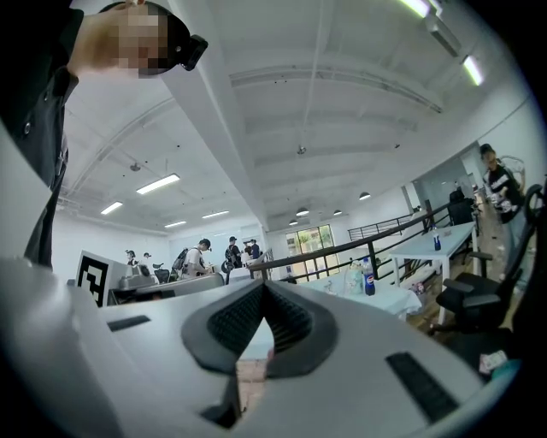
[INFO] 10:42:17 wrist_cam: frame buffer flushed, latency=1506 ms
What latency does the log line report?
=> 1506 ms
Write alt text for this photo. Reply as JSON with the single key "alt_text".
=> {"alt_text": "Fisheye view from a gripper in a large white room, with several people, tables, a dark railing and an office chair"}
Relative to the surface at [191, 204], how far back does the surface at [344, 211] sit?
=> About 1.98 metres further away.
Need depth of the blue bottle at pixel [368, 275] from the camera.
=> Estimated at 0.64 metres.
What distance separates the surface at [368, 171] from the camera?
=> The surface at [368, 171] sits about 5.45 metres away.
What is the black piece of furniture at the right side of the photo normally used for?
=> Sitting on
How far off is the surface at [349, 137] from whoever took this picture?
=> The camera is 3.14 metres from the surface at [349, 137].
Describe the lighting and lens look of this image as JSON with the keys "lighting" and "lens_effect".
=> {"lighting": "bright indoor light from ceiling fixtures", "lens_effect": "strong fisheye curvature with dark corners"}
